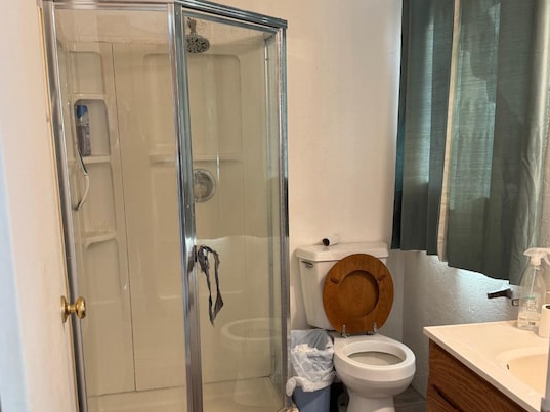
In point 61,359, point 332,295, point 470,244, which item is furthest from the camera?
point 332,295

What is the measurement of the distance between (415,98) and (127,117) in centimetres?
147

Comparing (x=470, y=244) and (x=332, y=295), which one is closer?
(x=470, y=244)

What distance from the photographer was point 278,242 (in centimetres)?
236

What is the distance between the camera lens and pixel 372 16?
2585mm

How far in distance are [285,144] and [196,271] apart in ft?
2.46

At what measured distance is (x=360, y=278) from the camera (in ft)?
8.20

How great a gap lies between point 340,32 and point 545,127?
1261mm

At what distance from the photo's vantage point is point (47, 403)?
0.76 m

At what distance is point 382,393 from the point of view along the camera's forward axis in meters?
2.17

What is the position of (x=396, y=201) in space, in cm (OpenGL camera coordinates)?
(69, 2, -263)

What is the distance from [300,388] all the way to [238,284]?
64cm

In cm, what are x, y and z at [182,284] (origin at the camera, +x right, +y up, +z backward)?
(-39, -33, -196)

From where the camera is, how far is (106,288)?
7.53 ft

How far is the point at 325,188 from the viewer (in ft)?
8.75

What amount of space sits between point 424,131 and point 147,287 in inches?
65.1

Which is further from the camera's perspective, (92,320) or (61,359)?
(92,320)

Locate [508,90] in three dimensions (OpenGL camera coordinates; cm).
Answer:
(90, 45, -179)

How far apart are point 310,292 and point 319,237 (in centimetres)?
34

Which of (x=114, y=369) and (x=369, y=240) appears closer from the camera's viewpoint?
(x=114, y=369)

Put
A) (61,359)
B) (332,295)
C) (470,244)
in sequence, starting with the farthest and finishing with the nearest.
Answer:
(332,295) → (470,244) → (61,359)

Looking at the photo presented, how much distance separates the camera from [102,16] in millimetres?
1978

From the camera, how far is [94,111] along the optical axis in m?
2.18
